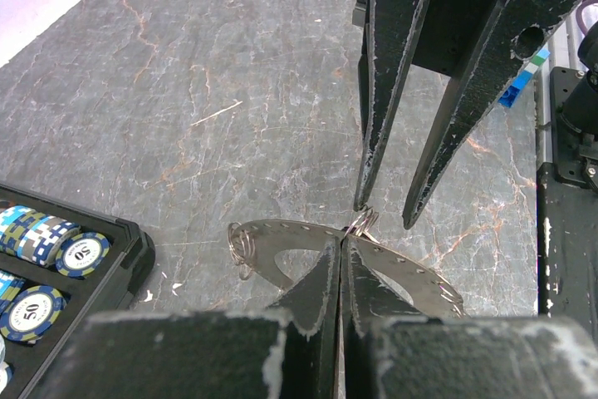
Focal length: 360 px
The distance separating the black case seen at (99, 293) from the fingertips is 0.23 meters.
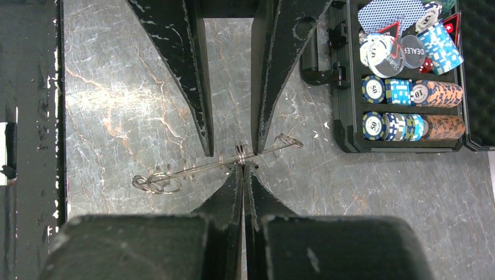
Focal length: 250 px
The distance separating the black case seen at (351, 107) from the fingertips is 0.25 meters.
